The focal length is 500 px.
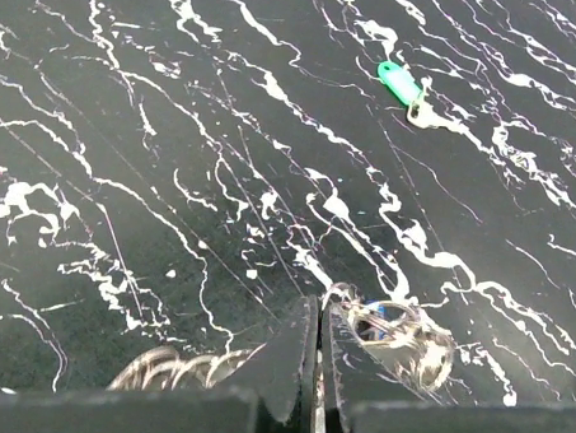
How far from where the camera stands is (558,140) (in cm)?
43.1

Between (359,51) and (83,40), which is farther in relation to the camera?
(359,51)

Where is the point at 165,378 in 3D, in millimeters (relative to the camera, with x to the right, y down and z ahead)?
(-68, 90, 275)

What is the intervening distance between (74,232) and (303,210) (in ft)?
0.472

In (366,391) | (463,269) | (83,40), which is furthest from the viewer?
(83,40)

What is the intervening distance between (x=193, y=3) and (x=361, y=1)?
152 mm

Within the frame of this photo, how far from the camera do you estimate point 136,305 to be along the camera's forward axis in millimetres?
292

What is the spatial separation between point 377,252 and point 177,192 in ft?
0.457

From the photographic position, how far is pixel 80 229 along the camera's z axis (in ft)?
1.010

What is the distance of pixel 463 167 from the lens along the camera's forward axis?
1.286 feet

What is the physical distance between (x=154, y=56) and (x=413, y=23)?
9.35 inches

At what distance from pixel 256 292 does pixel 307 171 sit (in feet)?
0.328

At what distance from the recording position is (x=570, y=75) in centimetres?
47.9

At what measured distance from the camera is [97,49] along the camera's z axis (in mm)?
375

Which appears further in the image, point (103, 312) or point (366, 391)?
point (103, 312)

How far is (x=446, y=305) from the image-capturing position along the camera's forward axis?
13.02 inches

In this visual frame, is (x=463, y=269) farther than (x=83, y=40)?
No

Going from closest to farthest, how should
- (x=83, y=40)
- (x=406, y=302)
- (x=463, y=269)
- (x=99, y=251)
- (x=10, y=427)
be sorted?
(x=10, y=427), (x=99, y=251), (x=406, y=302), (x=463, y=269), (x=83, y=40)

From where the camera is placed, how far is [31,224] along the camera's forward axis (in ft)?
0.996

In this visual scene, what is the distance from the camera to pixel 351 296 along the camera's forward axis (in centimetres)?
32.0

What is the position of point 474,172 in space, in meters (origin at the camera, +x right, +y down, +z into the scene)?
(0.151, -0.036, 0.392)

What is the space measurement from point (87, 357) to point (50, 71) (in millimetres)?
200

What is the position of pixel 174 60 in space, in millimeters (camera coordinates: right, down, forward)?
(-83, -115, 384)
